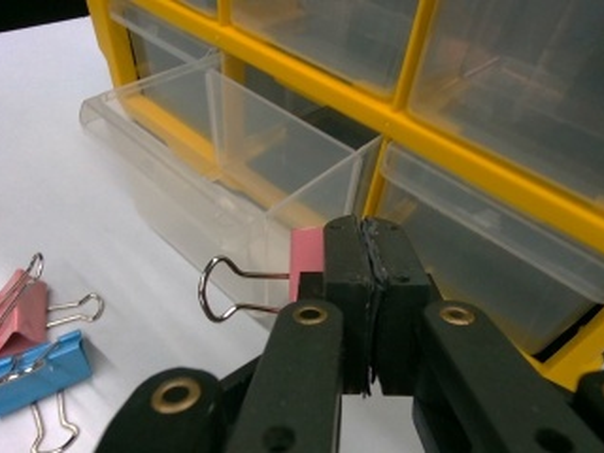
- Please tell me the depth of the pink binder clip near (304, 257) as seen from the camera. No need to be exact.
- about 0.10 meters
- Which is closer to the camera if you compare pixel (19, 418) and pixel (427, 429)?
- pixel (427, 429)
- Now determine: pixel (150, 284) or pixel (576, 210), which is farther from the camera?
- pixel (150, 284)
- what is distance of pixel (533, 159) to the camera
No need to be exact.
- about 0.16 meters
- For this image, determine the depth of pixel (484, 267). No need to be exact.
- about 0.20 meters
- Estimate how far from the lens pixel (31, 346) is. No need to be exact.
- about 0.22 meters
